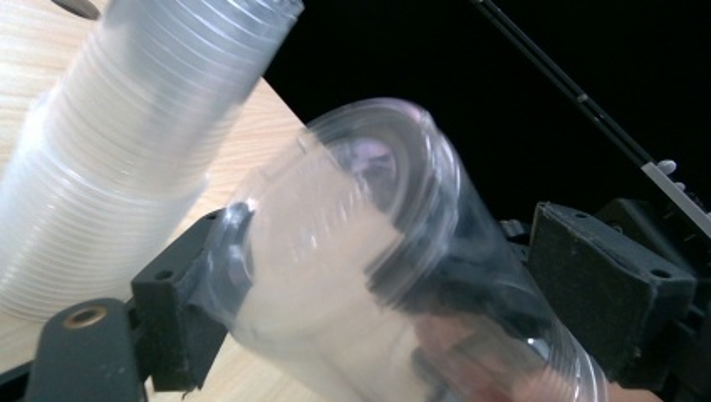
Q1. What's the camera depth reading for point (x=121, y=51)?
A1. 119 mm

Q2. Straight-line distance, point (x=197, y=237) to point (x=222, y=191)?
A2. 261 mm

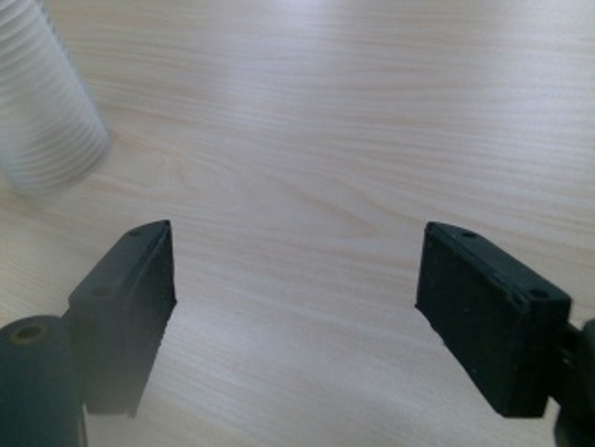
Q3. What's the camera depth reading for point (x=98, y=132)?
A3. 237 mm

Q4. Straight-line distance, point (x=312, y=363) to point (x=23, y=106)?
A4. 185 mm

